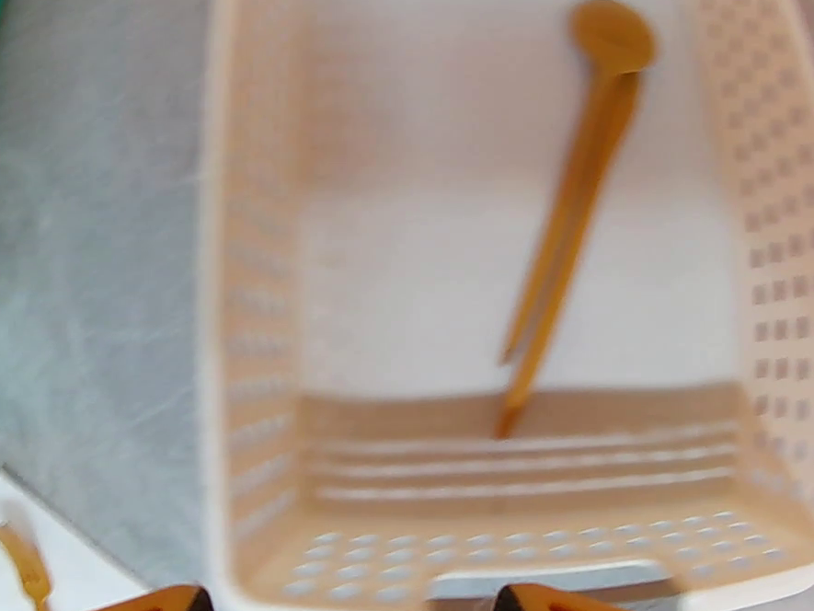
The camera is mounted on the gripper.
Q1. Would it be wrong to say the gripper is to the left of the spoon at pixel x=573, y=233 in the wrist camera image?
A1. no

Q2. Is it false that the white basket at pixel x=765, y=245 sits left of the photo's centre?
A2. yes

